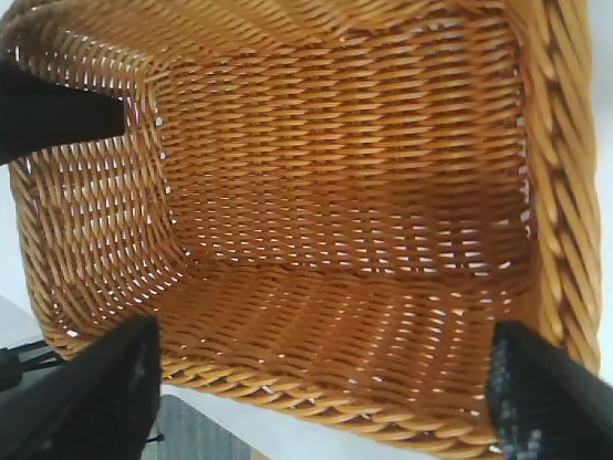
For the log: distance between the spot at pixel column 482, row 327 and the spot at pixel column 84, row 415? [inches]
About 7.6 in.
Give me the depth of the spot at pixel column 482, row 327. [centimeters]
About 24.6 cm.
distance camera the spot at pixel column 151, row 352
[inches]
About 4.6 in.
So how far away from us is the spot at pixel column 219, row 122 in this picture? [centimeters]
About 37.1 cm.
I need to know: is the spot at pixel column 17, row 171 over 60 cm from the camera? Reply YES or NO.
NO.
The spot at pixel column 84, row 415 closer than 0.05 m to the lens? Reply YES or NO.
NO.
